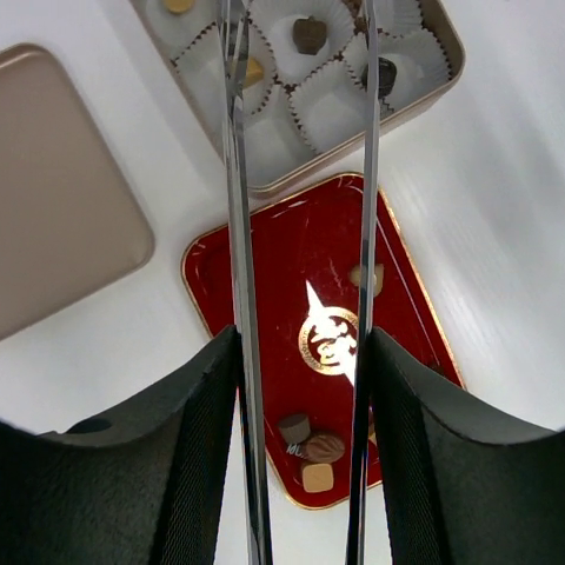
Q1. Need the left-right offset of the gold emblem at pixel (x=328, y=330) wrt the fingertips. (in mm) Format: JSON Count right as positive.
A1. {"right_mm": 17}

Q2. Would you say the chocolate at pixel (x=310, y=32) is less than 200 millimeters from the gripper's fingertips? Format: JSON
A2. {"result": false}

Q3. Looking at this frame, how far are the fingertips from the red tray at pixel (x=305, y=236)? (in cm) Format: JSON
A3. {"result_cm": 22.8}

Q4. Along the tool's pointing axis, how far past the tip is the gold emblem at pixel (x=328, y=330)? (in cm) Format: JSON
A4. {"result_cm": 13.1}

